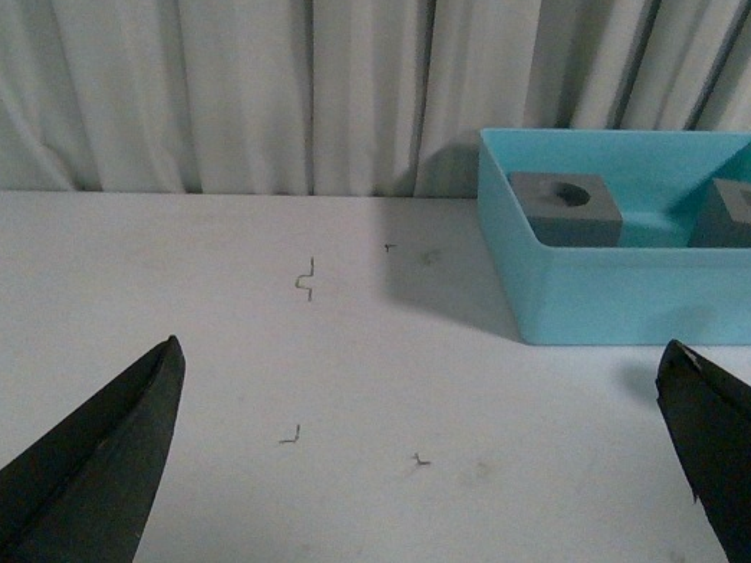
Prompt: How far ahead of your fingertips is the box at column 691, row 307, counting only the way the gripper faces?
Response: The along-axis distance from the fingertips to the box at column 691, row 307 works out to 280 mm.

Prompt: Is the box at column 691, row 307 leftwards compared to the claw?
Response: no

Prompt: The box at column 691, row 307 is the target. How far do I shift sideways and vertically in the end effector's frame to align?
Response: The alignment correction needed for the box at column 691, row 307 in the gripper frame is 256 mm right and 211 mm down.

